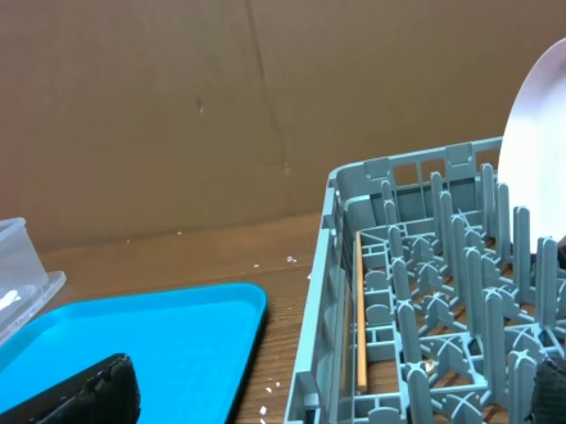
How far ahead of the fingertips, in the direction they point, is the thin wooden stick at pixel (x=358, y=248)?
~35.1 cm
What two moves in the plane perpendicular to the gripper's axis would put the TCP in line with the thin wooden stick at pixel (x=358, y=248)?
right 2.6 cm; down 15.0 cm
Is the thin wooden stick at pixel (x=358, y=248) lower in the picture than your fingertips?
no
